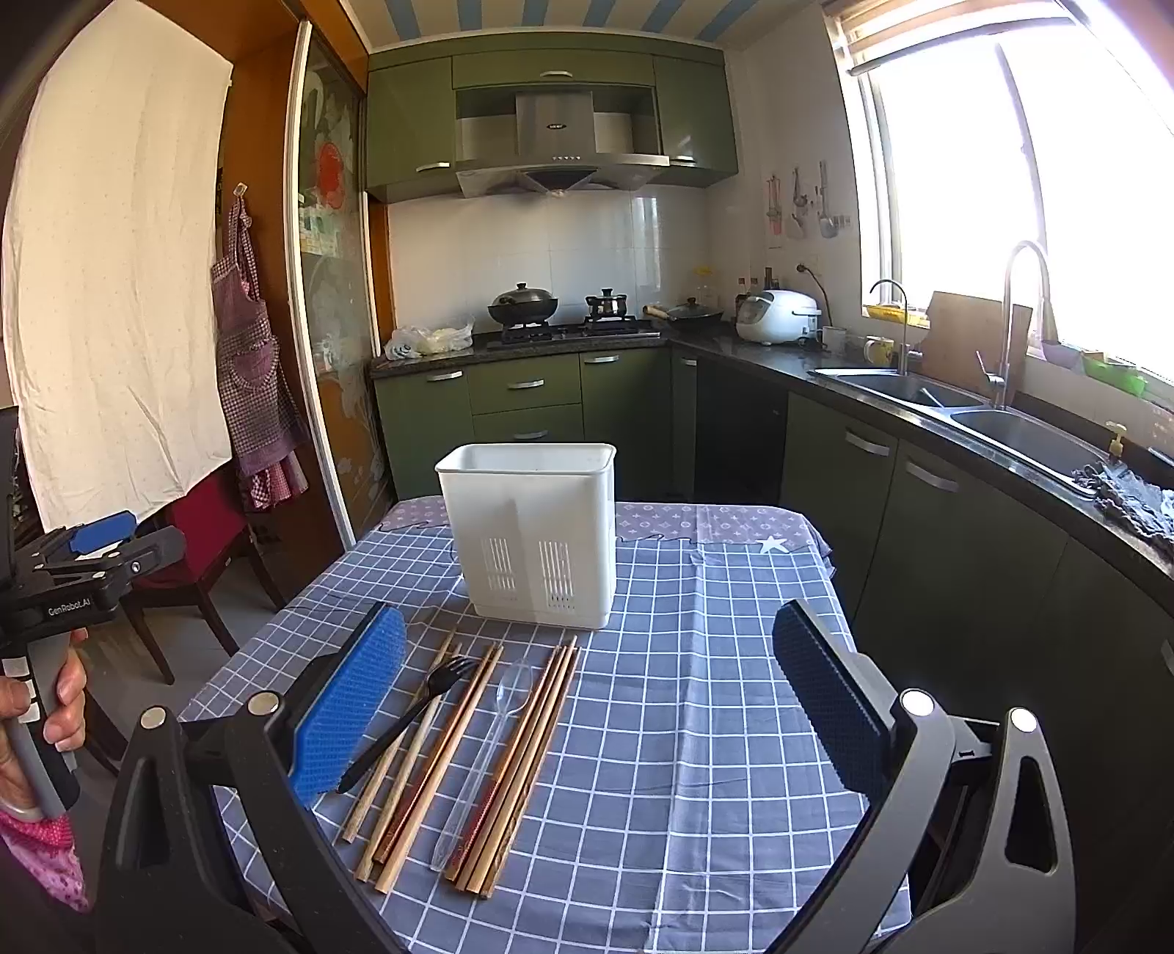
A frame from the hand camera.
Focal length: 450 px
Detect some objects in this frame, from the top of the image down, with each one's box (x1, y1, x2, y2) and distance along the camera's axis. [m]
1. range hood: [456, 90, 670, 197], 1.657 m
2. checkered apron: [211, 196, 305, 486], 1.128 m
3. stainless steel pot: [488, 283, 558, 327], 1.859 m
4. stainless steel pot: [586, 288, 627, 319], 2.004 m
5. white rice cooker: [735, 290, 821, 345], 1.497 m
6. stainless steel sink: [812, 369, 985, 409], 0.876 m
7. white plastic container: [435, 443, 616, 629], 0.361 m
8. red chair: [121, 465, 286, 684], 1.073 m
9. wooden chopstick: [340, 625, 456, 843], 0.224 m
10. wooden chopstick: [375, 644, 503, 894], 0.201 m
11. wooden chopstick: [445, 647, 559, 881], 0.211 m
12. black plastic fork: [337, 657, 477, 793], 0.333 m
13. clear plastic spoon: [431, 662, 532, 872], 0.343 m
14. wooden chopstick: [354, 696, 442, 881], 0.223 m

